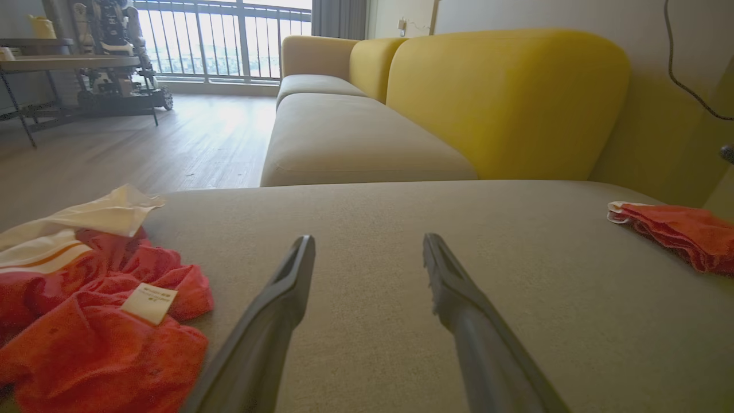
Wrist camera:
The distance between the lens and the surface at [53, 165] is 1.31 m.
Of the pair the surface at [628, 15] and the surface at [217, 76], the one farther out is the surface at [217, 76].
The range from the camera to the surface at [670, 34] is 0.57 m.
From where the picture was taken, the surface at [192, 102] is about 2.69 m away.
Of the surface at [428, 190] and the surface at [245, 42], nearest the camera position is the surface at [428, 190].
